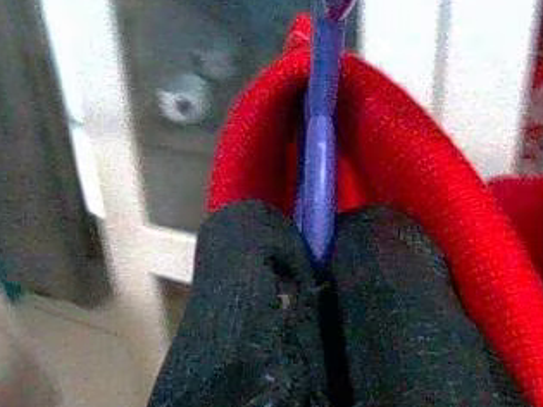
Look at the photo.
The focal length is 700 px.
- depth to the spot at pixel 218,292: 70 millimetres
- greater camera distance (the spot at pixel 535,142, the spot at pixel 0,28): the spot at pixel 0,28
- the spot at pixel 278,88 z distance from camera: 105 millimetres
